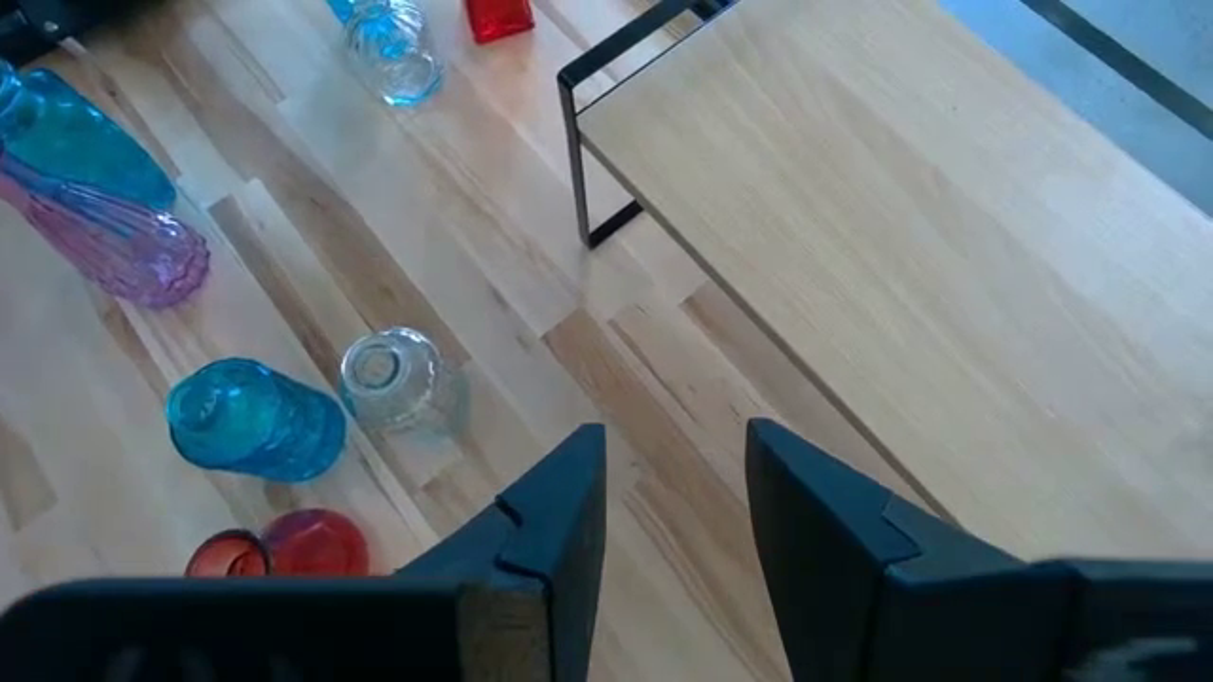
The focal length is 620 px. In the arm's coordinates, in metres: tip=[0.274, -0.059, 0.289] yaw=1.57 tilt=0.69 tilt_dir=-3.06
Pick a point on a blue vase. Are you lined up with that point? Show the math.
Blue vase: at (256, 421)
Going straight down, the gripper lands at: (664, 519)
Gap right in the picture ≈ -0.222 m
Gap up in the picture ≈ 0.046 m
Picture right, in the arm's axes = (cos(yaw), sin(yaw)) = (cos(1.57), sin(1.57)) = (0.001, 1.000)
Picture up, in the arm's axes = (-sin(yaw), cos(yaw)) = (-1.000, 0.001)
Move = gap right * picture right + gap up * picture up = -0.222 * (0.001, 1.000) + 0.046 * (-1.000, 0.001) = (-0.046, -0.222) m
Goal = tip + move = (0.274, -0.059) + (-0.046, -0.222) = (0.228, -0.281) m
Distance to move = sqrt((-0.046)^2 + (-0.222)^2) = 0.227 m
Lined up (within 0.02 m)? 0.227 >= 0.02, so no
